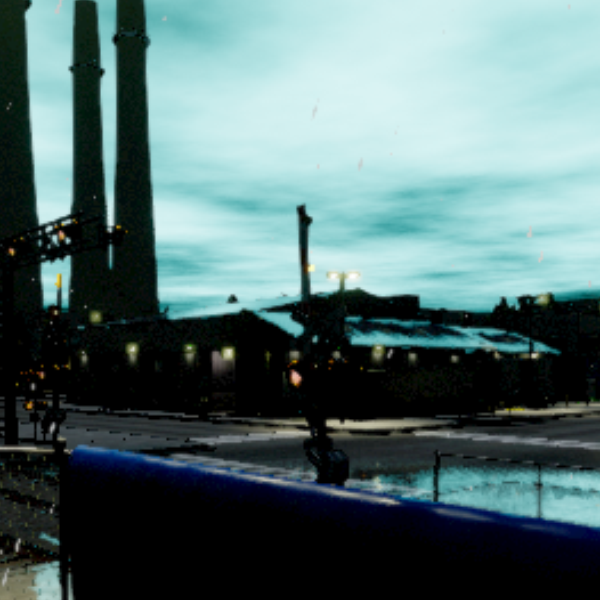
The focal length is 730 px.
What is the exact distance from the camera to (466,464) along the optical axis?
29404 millimetres

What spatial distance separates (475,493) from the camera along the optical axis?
20715mm

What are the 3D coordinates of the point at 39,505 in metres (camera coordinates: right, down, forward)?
(-7.07, 5.66, 18.79)

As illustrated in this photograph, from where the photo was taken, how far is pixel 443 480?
2504cm

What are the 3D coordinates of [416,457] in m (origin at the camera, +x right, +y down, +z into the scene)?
(5.06, 7.13, 31.64)

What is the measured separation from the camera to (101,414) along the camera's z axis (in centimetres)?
6181

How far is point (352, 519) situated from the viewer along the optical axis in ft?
9.59

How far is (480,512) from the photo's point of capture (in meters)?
2.59

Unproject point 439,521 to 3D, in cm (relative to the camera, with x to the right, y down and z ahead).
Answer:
(51, 84, 265)

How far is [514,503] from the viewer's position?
19.3 m

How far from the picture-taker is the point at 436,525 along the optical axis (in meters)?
2.64

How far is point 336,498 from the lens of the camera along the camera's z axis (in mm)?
3027
